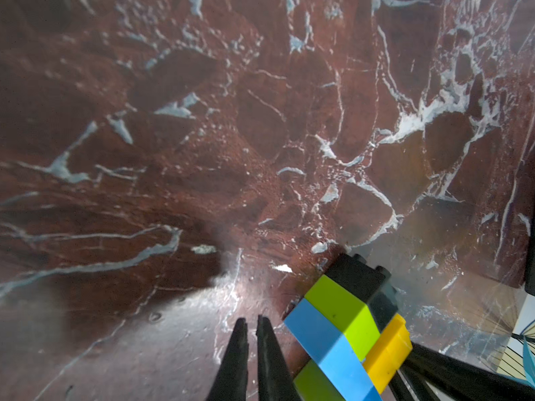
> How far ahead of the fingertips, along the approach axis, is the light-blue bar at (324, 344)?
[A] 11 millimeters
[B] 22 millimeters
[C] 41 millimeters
A
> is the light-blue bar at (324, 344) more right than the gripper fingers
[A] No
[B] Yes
B
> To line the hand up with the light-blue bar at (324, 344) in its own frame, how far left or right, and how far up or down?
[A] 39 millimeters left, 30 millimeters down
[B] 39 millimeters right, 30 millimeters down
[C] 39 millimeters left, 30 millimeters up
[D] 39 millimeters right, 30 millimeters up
B
